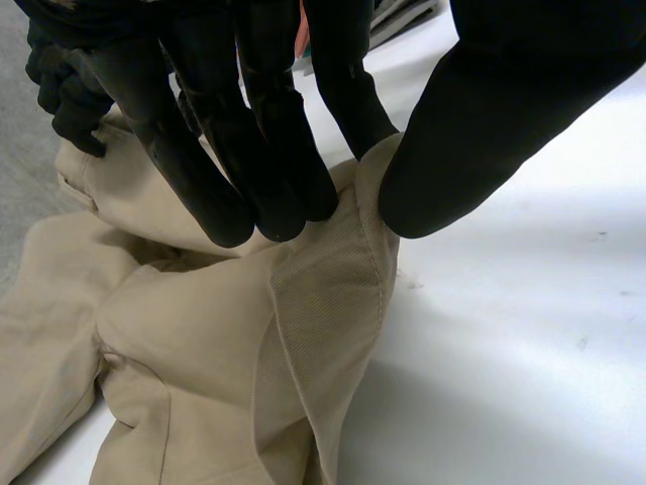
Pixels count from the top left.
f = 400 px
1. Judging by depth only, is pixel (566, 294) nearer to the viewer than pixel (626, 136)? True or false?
True.
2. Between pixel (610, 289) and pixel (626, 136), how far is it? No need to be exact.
approx 0.11 m
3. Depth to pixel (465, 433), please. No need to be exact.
The depth is 0.17 m.
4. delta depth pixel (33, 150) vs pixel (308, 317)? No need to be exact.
0.52 m farther.
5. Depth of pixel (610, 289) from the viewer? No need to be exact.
Depth: 0.17 m.
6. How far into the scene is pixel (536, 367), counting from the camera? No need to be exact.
Close to 0.17 m.
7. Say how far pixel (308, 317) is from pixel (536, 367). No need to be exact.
Somewhere around 0.11 m.
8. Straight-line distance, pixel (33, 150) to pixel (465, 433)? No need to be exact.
Estimated: 0.75 m.
